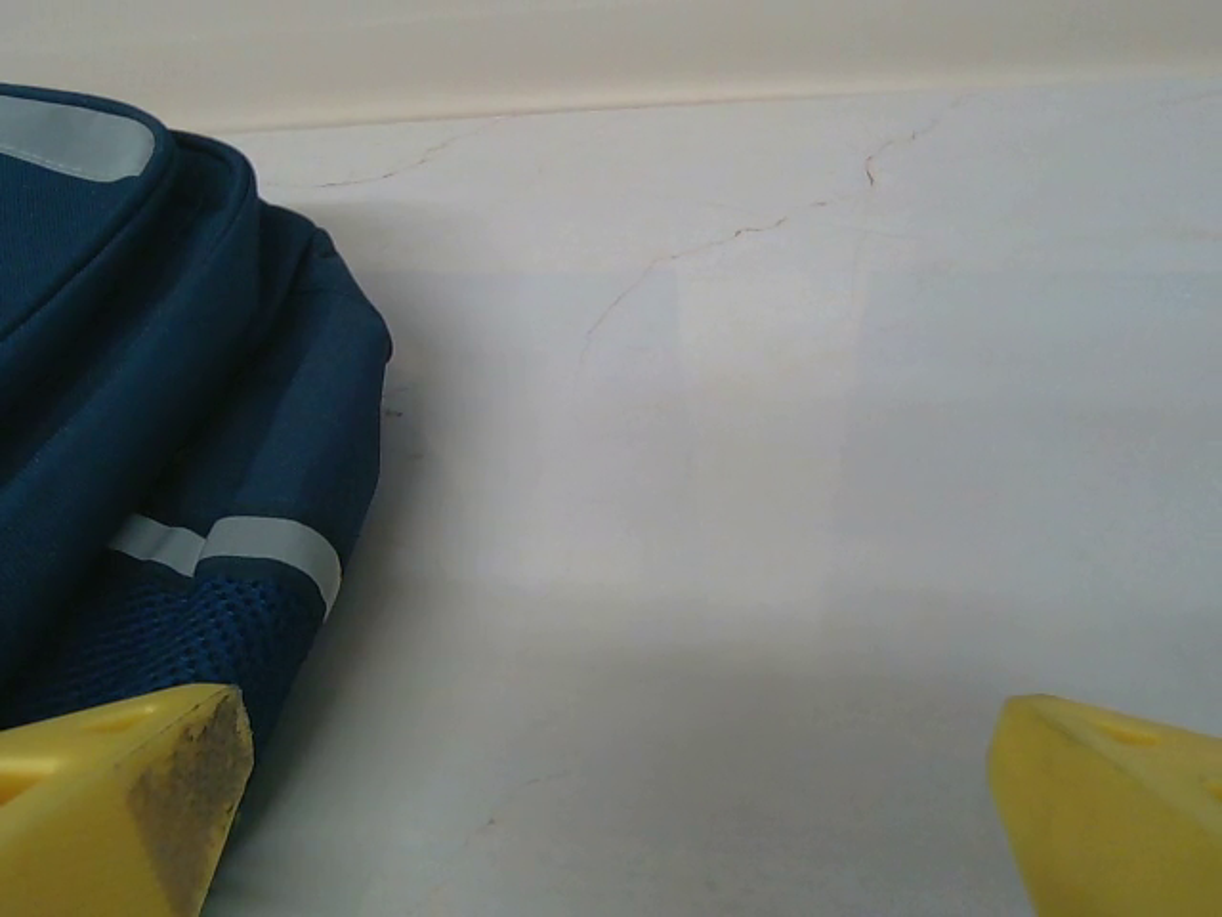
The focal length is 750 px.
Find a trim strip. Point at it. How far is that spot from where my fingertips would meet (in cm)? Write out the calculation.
Where the fingertips would meet: at (618, 727), depth ~ 9.4 cm
Trim strip: at (287, 543), depth ~ 16.6 cm
Ahead = object depth - fingertip depth = 16.6 - 9.4 = 7.2 cm
Right of the fingertips ~ -7.2 cm
Down from the fingertips ~ -1.5 cm
Distance = sqrt(ahead**2 + right**2 + down**2) = sqrt(7.2**2 + (-7.2)**2 + (-1.5)**2) = 10.3 cm
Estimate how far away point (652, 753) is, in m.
0.170
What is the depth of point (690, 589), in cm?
19.7
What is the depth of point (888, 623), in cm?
18.3
